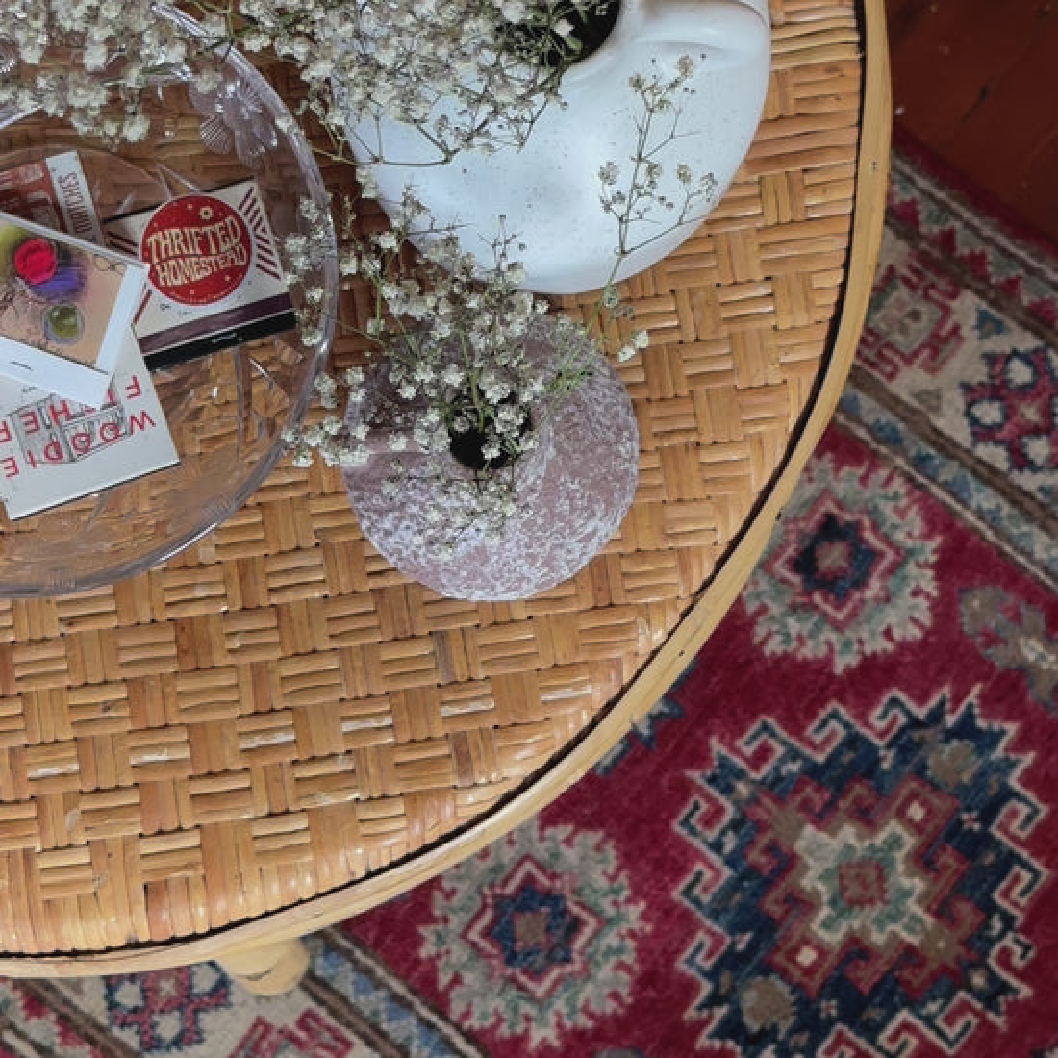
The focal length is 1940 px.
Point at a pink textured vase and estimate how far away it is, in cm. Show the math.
Position in the image: (545, 497)
Opposite edges: (364, 531), (637, 462)
Size in the image = sqrt((637 - 364)^2 + (531 - 462)^2) = 282 px
True size ≈ 8.5 cm
Depth = focal length * true size / size in the image = 1940 * 8.5 / 282 = 58.5 cm
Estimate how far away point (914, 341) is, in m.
0.906
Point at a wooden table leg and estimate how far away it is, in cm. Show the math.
Position in the image: (268, 966)
Opposite edges: (224, 968), (306, 962)
Size in the image = sqrt((306 - 224)^2 + (968 - 962)^2) = 82 px
True size ≈ 3.4 cm
Depth = focal length * true size / size in the image = 1940 * 3.4 / 82 = 80.4 cm
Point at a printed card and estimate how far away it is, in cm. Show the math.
Position in the image: (206, 274)
Opposite edges: (201, 193), (210, 351)
Size in the image = sqrt((210 - 201)^2 + (351 - 193)^2) = 158 px
True size ≈ 5.0 cm
Depth = focal length * true size / size in the image = 1940 * 5.0 / 158 = 61.4 cm
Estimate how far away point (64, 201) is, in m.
0.617
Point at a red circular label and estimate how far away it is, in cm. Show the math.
Position in the image: (197, 249)
Opposite edges: (164, 204), (229, 293)
Size in the image = sqrt((229 - 164)^2 + (293 - 204)^2) = 110 px
True size ≈ 3.5 cm
Depth = focal length * true size / size in the image = 1940 * 3.5 / 110 = 61.7 cm
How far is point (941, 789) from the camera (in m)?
0.885
